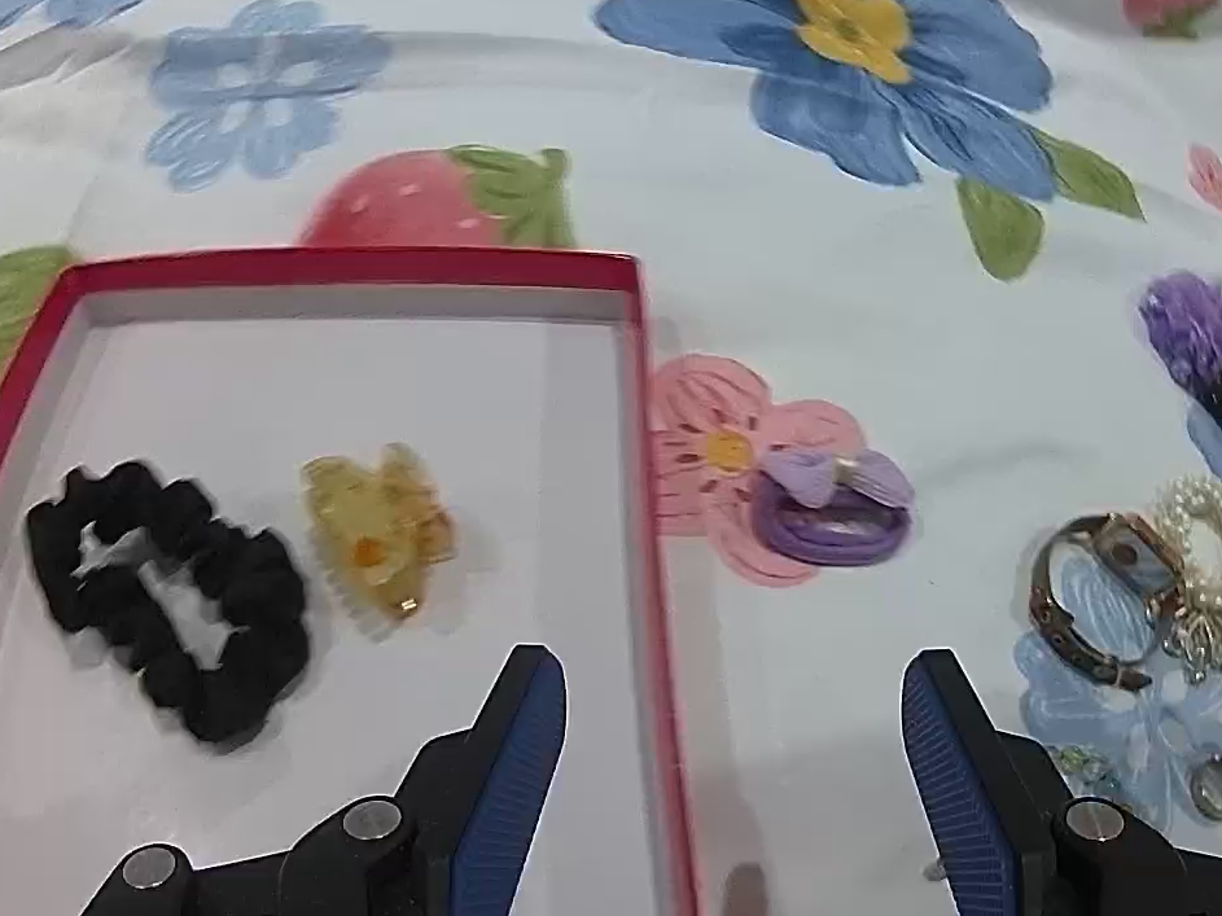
1. If a person has spotted the black scrunchie, is looking leftward in the picture the right advice for finding the purple hair clip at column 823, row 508?
no
2. Should a rope on the black scrunchie be pulled leftwards to centre it in the frame?
no
